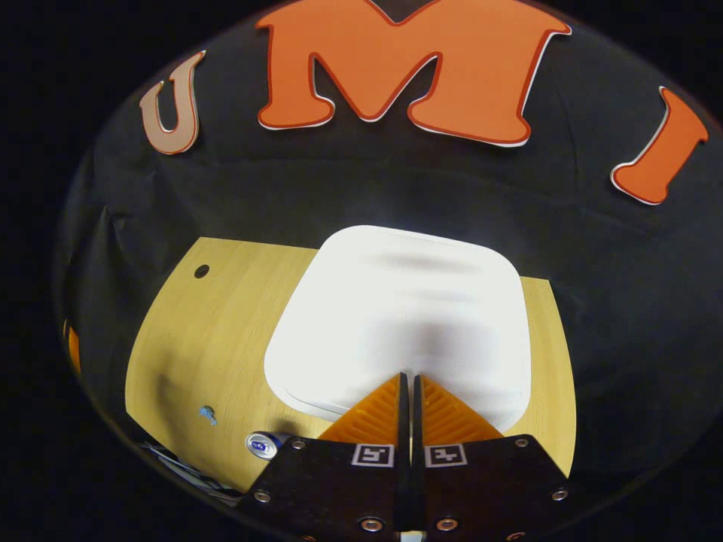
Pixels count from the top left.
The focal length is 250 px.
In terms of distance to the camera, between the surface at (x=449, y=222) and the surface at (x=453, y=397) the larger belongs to the surface at (x=449, y=222).
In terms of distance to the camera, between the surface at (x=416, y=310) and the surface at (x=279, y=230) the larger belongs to the surface at (x=279, y=230).
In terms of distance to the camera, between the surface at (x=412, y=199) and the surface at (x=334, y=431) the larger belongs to the surface at (x=412, y=199).
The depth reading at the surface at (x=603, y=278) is 35.9 centimeters.
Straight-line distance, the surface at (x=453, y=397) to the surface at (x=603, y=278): 58.2 centimeters.
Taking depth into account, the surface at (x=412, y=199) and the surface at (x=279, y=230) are 32.9 centimeters apart.
